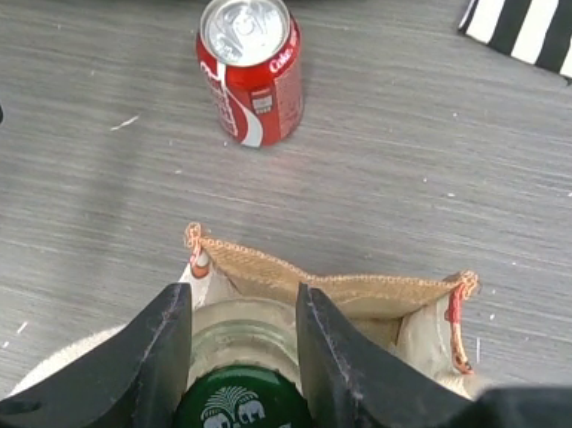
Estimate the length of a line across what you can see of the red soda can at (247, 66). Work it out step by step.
Physical size ≈ 6.0 cm
Edge pixels: (201, 68), (299, 65)
Size in pixels = √((299 - 201)² + (68 - 65)²) = 98 px
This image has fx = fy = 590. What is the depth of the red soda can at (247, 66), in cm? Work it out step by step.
Distance = focal length × physical size / size in pixels = 590 × 6.0 / 98 = 36.1 cm
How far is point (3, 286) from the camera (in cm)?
43.8
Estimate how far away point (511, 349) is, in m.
0.394
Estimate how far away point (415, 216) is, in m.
0.423
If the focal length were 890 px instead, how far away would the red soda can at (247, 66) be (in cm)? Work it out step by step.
Distance = focal length × physical size / size in pixels = 890 × 6.0 / 98 = 54.5 cm
